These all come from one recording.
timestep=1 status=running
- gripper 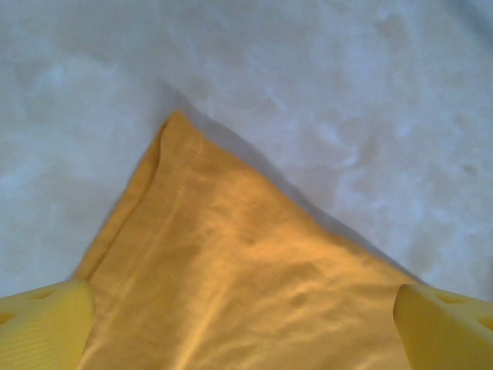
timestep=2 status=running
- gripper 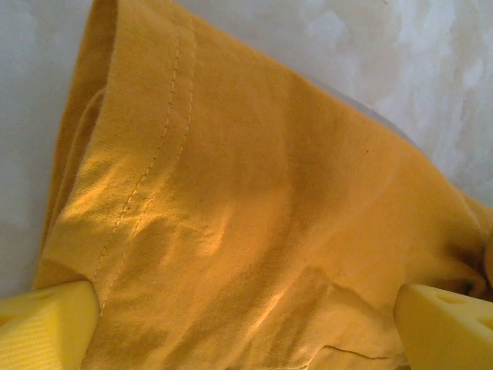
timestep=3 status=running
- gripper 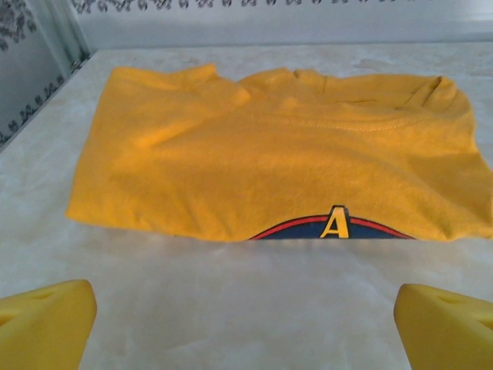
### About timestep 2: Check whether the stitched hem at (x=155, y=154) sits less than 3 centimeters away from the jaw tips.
no

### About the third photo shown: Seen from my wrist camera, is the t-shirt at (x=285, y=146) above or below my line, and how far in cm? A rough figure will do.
up by 1 centimeter

